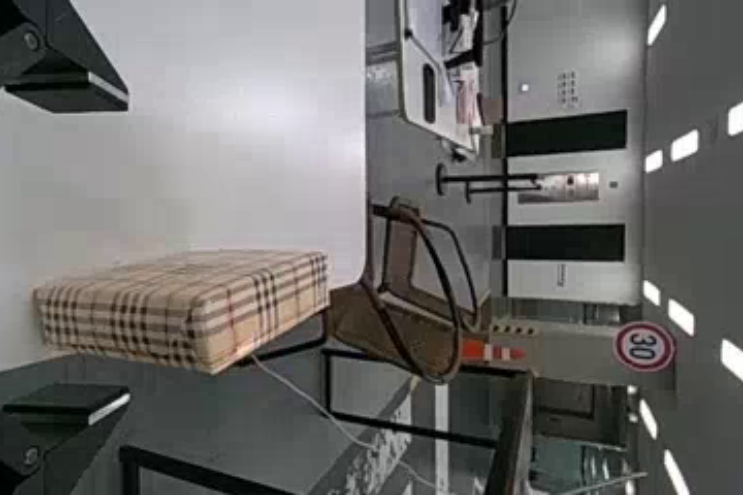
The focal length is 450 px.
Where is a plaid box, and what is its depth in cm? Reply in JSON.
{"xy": [184, 310], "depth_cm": 16.4}
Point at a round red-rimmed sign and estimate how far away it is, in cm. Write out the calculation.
Location: (642, 341)
Edge pixels: (644, 322), (644, 370)
Apparent size = 370 − 322 = 48 px
True size ≈ 43.4 cm
Depth = focal length × true size ÷ apparent size = 450 × 43.4 ÷ 48 = 406.9 cm
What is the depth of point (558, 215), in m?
9.409
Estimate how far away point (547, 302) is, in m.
9.606
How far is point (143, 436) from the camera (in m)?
1.298
